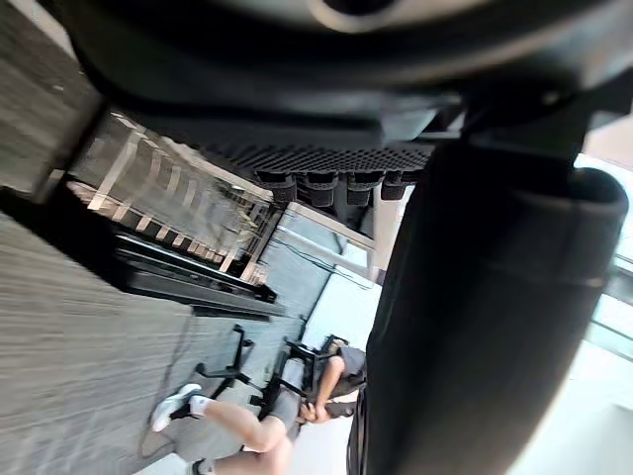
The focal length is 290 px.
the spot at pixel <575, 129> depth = 43 millimetres
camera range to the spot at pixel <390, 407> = 61 millimetres
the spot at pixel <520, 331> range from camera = 46 millimetres
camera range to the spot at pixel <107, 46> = 42 millimetres
